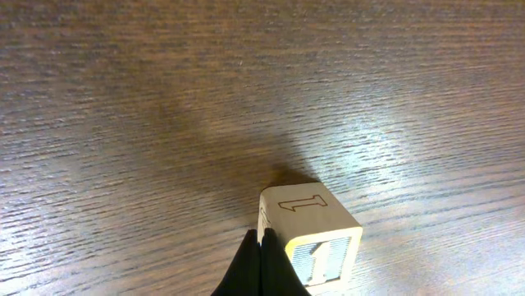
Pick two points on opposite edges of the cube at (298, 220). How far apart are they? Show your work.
Real span ≈ 4.6 cm
Opposite edges: (267, 188), (349, 272)
Span in pixels = √((349 − 267)² + (272 − 188)²) = 117 px
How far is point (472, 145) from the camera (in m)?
0.14
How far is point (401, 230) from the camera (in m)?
0.15
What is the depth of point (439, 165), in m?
0.14
